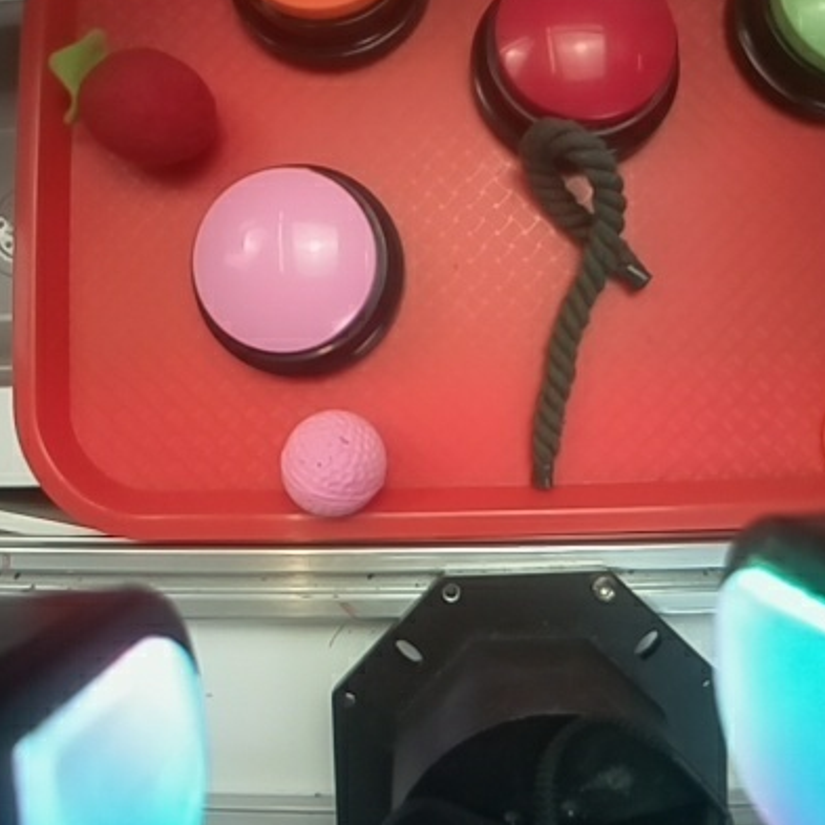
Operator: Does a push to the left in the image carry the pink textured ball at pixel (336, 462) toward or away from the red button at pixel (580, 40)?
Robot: away from
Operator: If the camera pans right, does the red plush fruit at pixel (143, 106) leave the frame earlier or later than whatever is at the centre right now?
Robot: earlier
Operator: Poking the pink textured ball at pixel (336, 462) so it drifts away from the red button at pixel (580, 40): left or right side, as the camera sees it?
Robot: right
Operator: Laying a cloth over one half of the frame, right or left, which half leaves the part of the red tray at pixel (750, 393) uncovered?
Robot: left
